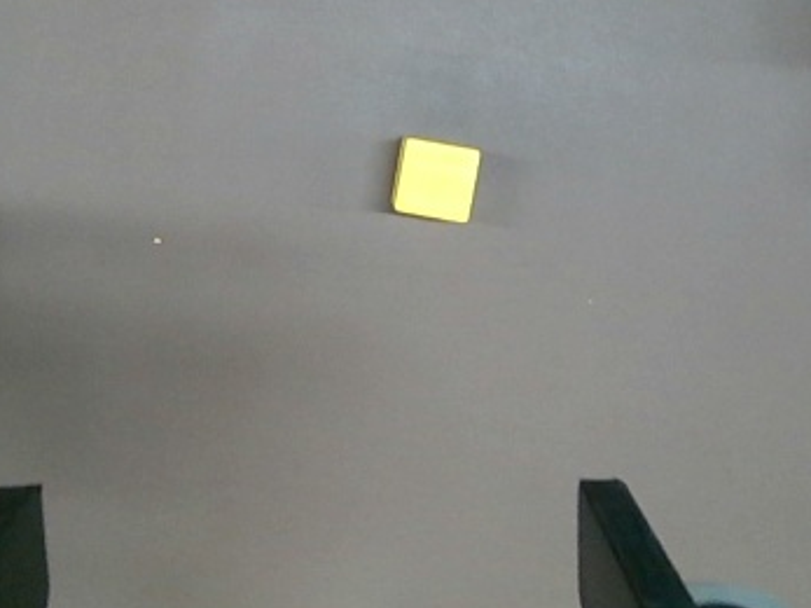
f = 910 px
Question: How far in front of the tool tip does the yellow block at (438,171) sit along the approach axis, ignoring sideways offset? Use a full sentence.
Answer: The along-axis distance from the fingertips to the yellow block at (438,171) works out to 43.3 centimetres.

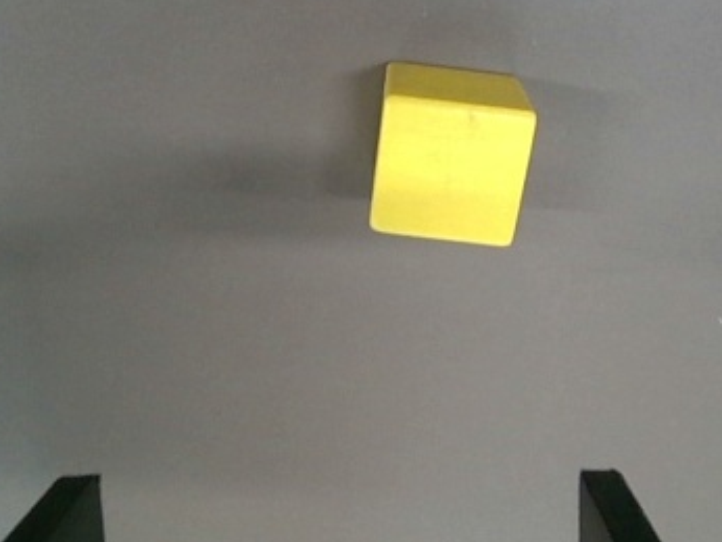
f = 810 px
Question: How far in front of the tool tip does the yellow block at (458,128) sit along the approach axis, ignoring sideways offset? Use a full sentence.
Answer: The along-axis distance from the fingertips to the yellow block at (458,128) works out to 10.3 centimetres.

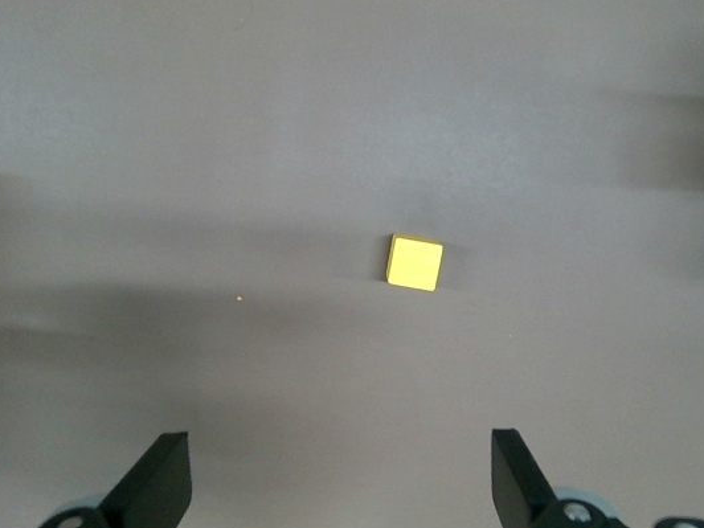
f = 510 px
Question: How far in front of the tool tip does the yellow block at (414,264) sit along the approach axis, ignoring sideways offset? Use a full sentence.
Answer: The along-axis distance from the fingertips to the yellow block at (414,264) works out to 36.4 centimetres.

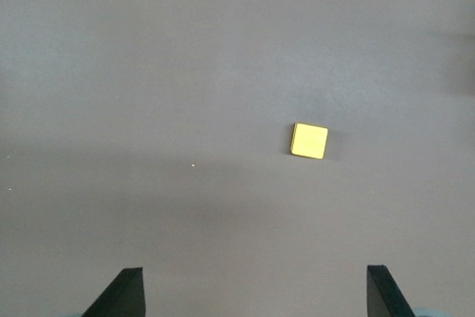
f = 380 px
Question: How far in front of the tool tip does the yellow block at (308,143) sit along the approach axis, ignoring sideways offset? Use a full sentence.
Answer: The along-axis distance from the fingertips to the yellow block at (308,143) works out to 43.5 centimetres.

